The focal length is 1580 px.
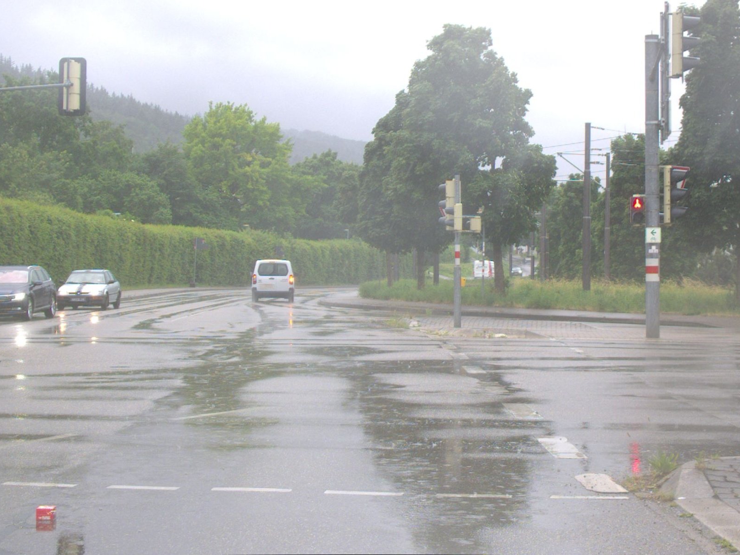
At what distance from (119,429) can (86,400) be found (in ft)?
9.55

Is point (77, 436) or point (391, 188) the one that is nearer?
point (77, 436)

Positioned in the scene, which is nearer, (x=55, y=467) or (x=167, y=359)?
(x=55, y=467)

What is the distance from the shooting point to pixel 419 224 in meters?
63.4

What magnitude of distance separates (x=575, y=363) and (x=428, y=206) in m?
31.7

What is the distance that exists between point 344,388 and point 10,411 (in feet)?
14.4

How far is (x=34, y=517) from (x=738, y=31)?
3841cm

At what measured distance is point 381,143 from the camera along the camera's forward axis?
6502cm

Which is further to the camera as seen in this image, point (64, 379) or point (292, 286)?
point (292, 286)

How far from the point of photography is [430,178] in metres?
53.4

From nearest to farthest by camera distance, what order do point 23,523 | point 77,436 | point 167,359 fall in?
1. point 23,523
2. point 77,436
3. point 167,359

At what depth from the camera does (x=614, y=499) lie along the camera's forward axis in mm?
9978

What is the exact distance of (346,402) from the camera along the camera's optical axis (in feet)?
54.6

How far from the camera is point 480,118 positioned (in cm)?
5253

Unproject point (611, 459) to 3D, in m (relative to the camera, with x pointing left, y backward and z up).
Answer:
(-1.81, -11.95, -1.37)

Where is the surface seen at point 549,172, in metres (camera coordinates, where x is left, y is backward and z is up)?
(-6.04, -53.50, 3.51)

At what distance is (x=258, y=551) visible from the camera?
814 cm

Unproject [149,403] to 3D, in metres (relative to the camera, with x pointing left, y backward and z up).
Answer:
(2.26, -16.19, -1.29)

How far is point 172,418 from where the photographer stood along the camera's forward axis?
1426 centimetres

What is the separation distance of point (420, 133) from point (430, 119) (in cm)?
68

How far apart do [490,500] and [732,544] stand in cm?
186

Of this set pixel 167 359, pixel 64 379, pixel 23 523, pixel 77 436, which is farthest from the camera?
pixel 167 359

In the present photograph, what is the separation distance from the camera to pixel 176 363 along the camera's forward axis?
2208cm
